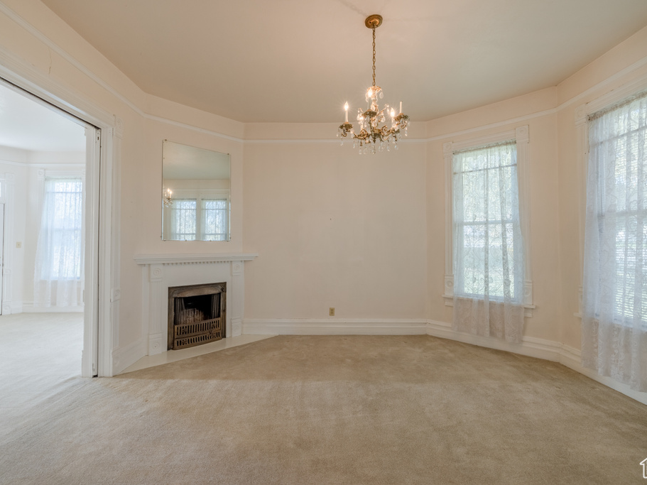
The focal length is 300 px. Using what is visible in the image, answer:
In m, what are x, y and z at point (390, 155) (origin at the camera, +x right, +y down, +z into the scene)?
(0.94, -1.25, 4.40)

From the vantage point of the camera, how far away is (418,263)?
441 cm

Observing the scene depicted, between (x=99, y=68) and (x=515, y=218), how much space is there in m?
4.60

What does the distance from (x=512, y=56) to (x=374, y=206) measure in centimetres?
217

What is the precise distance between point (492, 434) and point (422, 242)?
2.68m

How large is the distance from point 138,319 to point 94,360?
59 cm

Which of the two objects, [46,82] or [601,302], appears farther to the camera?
[601,302]

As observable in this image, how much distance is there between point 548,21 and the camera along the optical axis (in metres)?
2.48

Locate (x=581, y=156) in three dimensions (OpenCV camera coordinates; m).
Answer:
(2.55, -0.86, 3.16)

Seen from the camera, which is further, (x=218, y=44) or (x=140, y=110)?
(x=140, y=110)

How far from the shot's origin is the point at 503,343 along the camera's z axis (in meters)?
3.78

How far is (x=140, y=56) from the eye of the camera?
2736 mm

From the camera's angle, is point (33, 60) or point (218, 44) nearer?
point (33, 60)

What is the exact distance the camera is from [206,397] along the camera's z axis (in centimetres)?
246

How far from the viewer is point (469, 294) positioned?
4.01 meters

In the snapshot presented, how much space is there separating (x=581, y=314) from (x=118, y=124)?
4.93m

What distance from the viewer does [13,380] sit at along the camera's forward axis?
2652 mm

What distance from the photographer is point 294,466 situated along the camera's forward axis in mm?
1713

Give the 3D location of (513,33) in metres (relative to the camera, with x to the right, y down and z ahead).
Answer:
(1.57, -1.74, 2.62)

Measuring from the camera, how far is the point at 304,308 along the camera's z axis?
4373mm

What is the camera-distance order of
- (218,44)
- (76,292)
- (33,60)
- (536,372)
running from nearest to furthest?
(33,60), (218,44), (536,372), (76,292)

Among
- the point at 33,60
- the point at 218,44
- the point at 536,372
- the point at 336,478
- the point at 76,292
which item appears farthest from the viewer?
the point at 76,292

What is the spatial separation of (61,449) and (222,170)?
3264 mm
